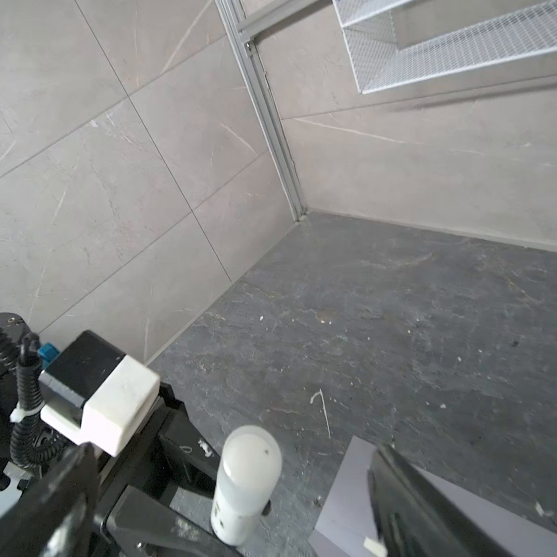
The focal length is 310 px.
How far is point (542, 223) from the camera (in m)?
0.478
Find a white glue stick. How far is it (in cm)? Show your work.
Position in the image: (249, 469)
Opposite edges: (216, 479), (272, 491)
Size in the image = sqrt((272 - 216)^2 + (491 - 479)^2) = 57 px
Physical size ≈ 2.4 cm
Distance = focal length * physical size / size in the image = 310 * 2.4 / 57 = 13.1 cm
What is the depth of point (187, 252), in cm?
77.1
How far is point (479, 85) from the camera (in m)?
0.438
